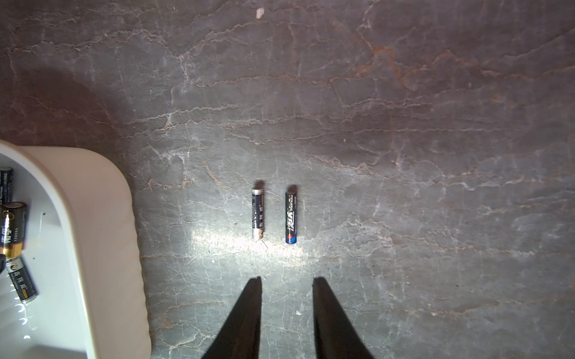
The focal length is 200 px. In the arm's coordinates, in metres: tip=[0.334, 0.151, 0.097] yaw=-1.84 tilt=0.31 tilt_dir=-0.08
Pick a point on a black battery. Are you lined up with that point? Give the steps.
Black battery: pixel (290, 195)
Going straight down, the gripper lands at: (290, 224)
Error right in the image ≈ 0.000 m
Error up in the image ≈ 0.023 m
Image right, in the arm's axes = (cos(yaw), sin(yaw)) = (cos(-1.84), sin(-1.84)) = (-0.266, -0.964)
Image up, in the arm's axes = (-sin(yaw), cos(yaw)) = (0.964, -0.266)
Move = error right × image right + error up × image up = 0.000 × (-0.266, -0.964) + 0.023 × (0.964, -0.266) = (0.022, -0.006) m
Target = tip + move = (0.334, 0.151) + (0.022, -0.006) = (0.356, 0.145) m
Length of the move = √(0.022² + (-0.006)²) = 0.023 m
Lined up (within 0.02 m)? 0.023 ≥ 0.02, so no
